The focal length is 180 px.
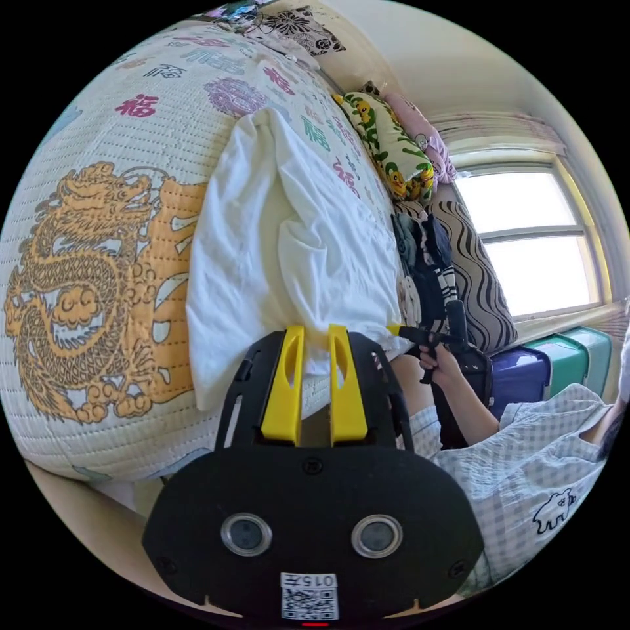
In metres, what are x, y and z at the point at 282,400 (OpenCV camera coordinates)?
(-0.015, 0.033, 0.073)

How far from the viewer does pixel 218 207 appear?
104 millimetres

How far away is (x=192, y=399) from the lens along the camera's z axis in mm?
85

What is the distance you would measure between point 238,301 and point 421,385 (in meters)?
0.470

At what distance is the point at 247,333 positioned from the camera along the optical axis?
0.395ft

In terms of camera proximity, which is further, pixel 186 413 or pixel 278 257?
pixel 278 257

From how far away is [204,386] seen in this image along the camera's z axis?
0.090 metres

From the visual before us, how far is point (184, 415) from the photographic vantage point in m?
0.079

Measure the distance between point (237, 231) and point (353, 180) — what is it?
0.378 m

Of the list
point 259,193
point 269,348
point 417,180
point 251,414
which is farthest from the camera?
point 417,180

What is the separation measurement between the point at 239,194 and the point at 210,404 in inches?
6.02

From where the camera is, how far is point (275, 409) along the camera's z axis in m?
0.069

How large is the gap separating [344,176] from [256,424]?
431mm

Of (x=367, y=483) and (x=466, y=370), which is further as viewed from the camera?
(x=466, y=370)

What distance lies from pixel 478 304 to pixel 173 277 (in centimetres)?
114.1

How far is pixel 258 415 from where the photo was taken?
6.6 centimetres

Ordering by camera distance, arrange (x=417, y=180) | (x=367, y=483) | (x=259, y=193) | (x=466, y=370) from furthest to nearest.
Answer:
(x=417, y=180) > (x=466, y=370) > (x=259, y=193) > (x=367, y=483)

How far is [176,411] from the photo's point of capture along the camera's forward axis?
0.076 metres

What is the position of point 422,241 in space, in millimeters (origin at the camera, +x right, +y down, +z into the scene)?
(457, -349, 685)

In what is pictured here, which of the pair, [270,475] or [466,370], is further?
[466,370]

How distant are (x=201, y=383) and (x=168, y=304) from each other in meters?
0.048

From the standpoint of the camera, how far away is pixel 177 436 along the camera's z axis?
2.86 inches

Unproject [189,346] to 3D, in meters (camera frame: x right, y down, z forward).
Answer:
(-0.072, 0.014, 0.088)
